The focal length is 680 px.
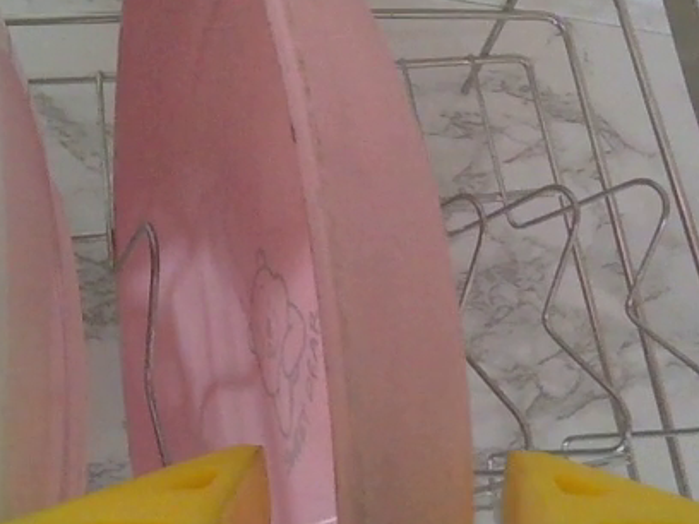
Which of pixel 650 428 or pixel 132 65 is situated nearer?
pixel 132 65

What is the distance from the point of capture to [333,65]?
0.076 m

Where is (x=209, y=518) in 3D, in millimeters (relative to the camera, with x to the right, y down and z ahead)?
(-14, 27, 72)

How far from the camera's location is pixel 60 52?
0.277 metres

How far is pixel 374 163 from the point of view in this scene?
0.076 m

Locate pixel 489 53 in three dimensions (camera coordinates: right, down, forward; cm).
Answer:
(6.7, -10.0, 31.6)

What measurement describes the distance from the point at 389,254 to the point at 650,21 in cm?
32.2

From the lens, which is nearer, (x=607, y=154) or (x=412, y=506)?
(x=412, y=506)

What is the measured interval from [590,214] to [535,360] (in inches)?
2.97

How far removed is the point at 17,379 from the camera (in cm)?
8.5

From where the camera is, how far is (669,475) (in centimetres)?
28.6

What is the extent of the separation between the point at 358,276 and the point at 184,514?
0.031 metres

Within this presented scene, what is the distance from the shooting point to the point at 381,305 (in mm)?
72

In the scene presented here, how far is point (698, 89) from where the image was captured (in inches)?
8.08

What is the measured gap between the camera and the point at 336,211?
0.227ft

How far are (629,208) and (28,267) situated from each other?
0.285 m
